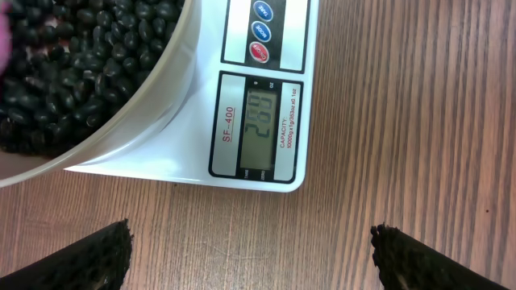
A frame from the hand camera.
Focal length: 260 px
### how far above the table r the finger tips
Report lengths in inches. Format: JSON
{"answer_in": 3.5}

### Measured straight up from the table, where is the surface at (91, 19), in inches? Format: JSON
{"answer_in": 2.1}

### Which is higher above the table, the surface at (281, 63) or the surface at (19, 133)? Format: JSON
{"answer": "surface at (19, 133)"}

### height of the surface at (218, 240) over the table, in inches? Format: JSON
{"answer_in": 0.0}

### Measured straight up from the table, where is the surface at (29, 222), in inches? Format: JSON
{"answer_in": 0.0}

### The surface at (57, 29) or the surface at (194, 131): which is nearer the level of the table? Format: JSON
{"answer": "surface at (194, 131)"}

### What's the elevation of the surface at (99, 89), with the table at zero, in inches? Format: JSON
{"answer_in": 2.4}

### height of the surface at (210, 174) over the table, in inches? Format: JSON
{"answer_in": 0.8}

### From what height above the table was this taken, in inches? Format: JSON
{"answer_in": 7.3}

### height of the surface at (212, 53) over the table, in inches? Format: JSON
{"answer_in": 0.9}

